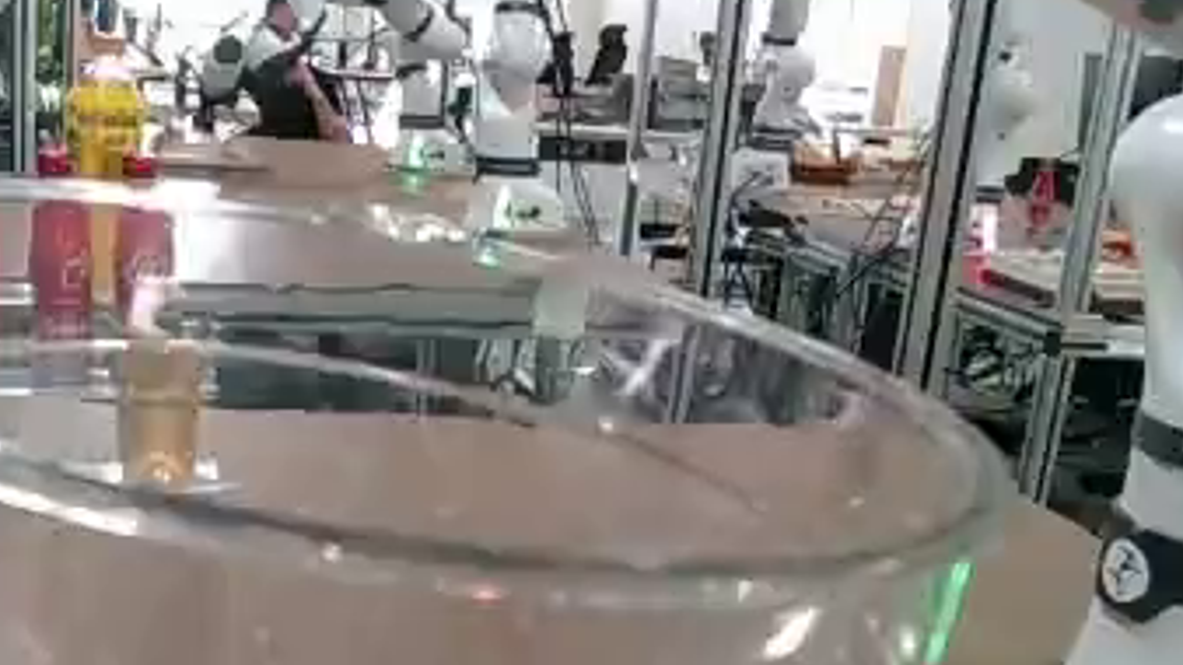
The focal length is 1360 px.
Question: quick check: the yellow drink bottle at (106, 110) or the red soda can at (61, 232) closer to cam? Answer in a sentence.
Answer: It's the red soda can.

